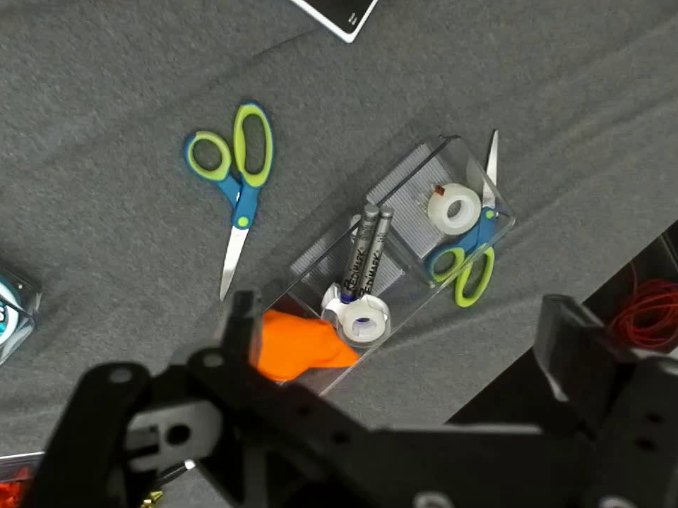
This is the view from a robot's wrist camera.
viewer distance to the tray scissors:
57.4 centimetres.
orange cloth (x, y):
301,346
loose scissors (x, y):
246,209
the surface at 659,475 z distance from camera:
7.7 centimetres.
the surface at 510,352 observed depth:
71.6 centimetres.
